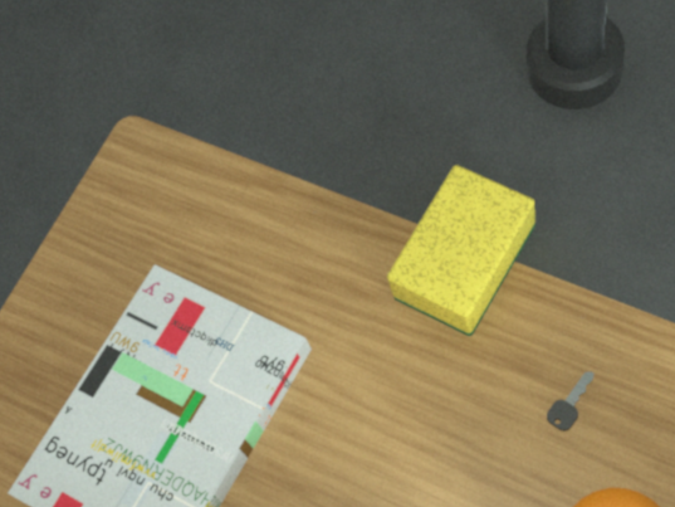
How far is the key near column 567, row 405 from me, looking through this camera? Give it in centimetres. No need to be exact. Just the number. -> 84
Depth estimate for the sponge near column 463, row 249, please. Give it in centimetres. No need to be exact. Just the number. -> 85
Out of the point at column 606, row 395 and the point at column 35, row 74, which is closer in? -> point at column 606, row 395
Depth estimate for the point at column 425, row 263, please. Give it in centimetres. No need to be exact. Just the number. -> 86
